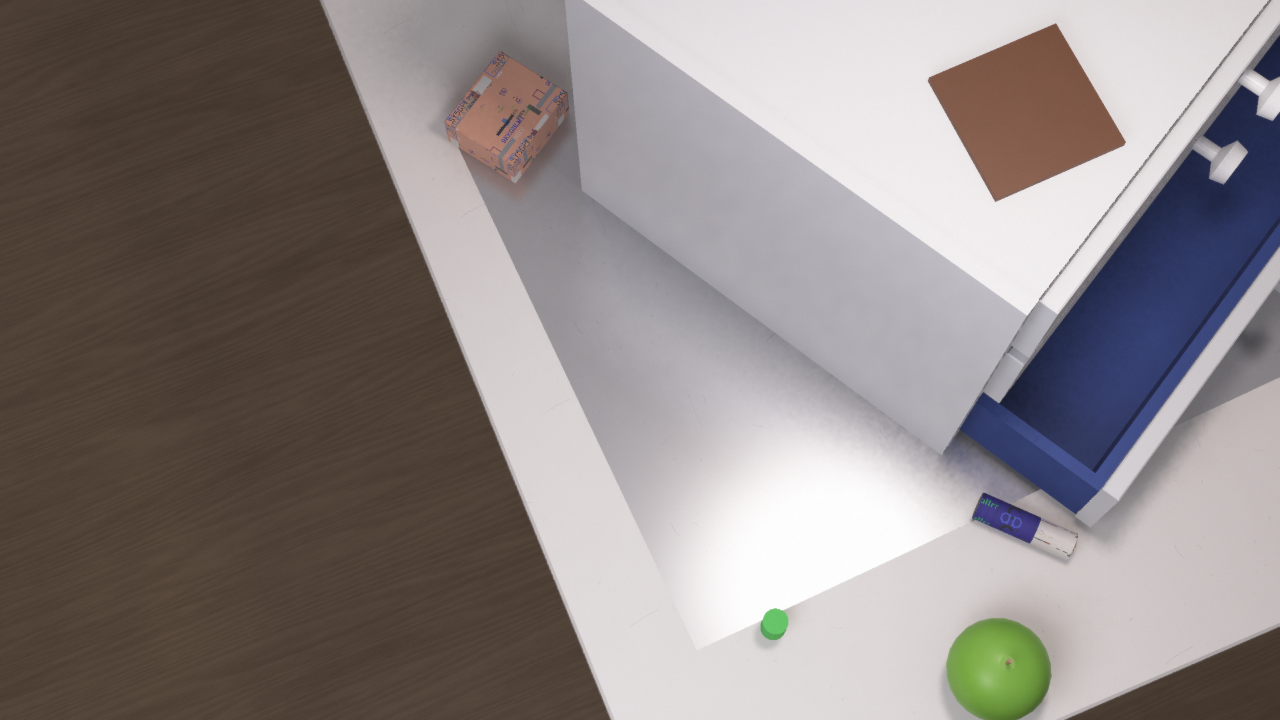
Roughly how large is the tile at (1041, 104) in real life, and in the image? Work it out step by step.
True size ≈ 7.6 cm
Edges: (961, 140), (1091, 83)
Apparent size = √((1091 - 961)² + (140 - 83)²) = 142 px
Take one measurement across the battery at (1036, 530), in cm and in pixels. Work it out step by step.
True size ≈ 6.6 cm
Edges: (977, 505), (1074, 547)
Apparent size = √((1074 - 977)² + (547 - 505)²) = 106 px
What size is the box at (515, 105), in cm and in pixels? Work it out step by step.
True size ≈ 7.0 cm
Edges: (476, 157), (538, 75)
Apparent size = √((538 - 476)² + (157 - 75)²) = 103 px
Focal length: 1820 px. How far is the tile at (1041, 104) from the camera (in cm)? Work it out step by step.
Distance from the camera = focal length · true size / apparent size = 1820 · 7.6 / 142 = 97.4 cm
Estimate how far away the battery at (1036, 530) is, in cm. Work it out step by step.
Distance from the camera = focal length · true size / apparent size = 1820 · 6.6 / 106 = 113.3 cm
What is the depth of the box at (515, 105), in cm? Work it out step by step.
Distance from the camera = focal length · true size / apparent size = 1820 · 7.0 / 103 = 123.7 cm
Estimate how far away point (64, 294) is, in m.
2.034
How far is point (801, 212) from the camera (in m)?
1.007
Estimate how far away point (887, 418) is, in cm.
119.2
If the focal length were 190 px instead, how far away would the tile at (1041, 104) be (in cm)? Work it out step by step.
Distance from the camera = focal length · true size / apparent size = 190 · 7.6 / 142 = 10.2 cm
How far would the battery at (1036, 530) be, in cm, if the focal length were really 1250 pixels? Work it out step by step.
Distance from the camera = focal length · true size / apparent size = 1250 · 6.6 / 106 = 77.8 cm
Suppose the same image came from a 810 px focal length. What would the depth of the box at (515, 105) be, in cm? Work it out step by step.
Distance from the camera = focal length · true size / apparent size = 810 · 7.0 / 103 = 55.0 cm
